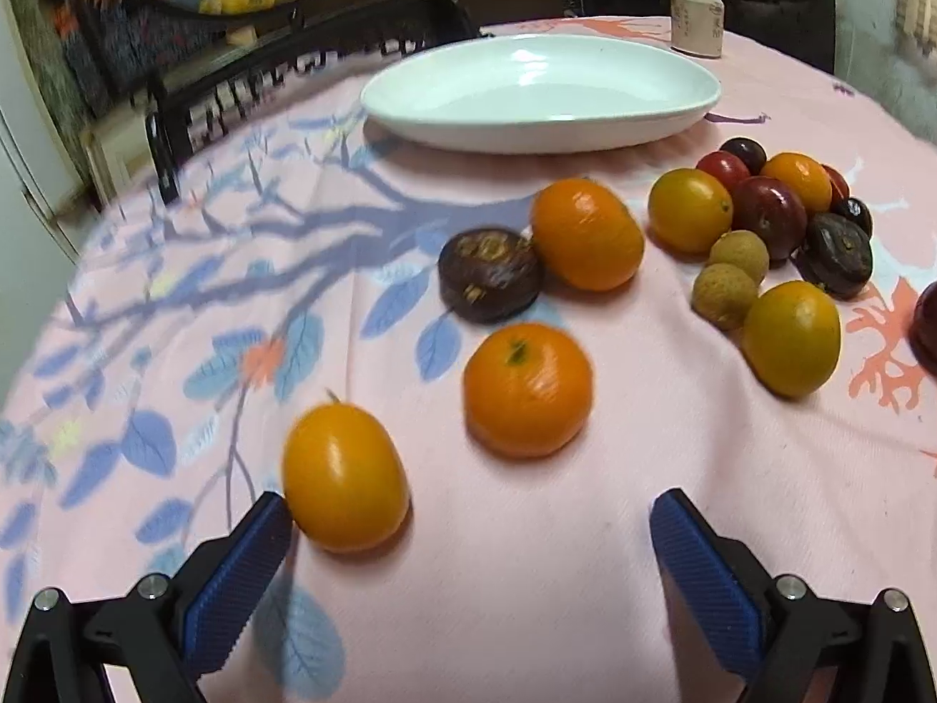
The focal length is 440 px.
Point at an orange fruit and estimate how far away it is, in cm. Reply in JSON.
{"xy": [526, 385], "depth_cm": 11.4}
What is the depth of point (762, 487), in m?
0.105
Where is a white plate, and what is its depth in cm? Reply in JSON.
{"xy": [514, 94], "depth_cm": 29.5}
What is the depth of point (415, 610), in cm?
10.5
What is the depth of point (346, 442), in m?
0.105
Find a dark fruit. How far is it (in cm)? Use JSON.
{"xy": [768, 207], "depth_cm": 14.1}
